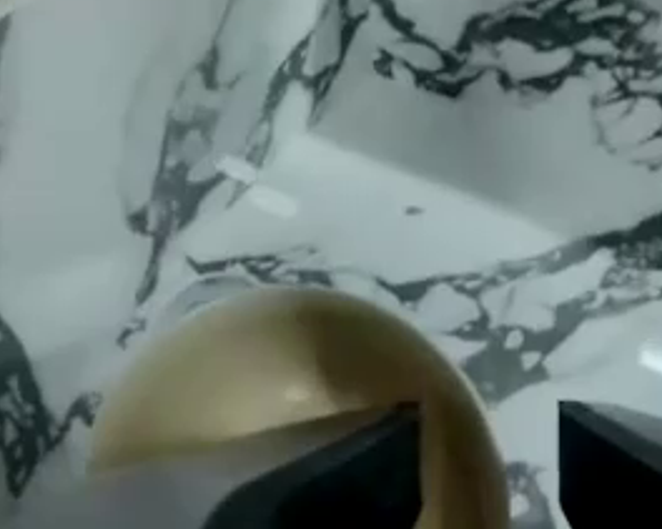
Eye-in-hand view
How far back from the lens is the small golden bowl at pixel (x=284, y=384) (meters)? around 0.145 m
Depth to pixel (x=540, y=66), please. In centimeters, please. around 16.2 cm
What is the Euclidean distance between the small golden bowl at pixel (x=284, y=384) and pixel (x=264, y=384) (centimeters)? around 0.7 cm
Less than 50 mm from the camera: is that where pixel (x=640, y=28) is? no
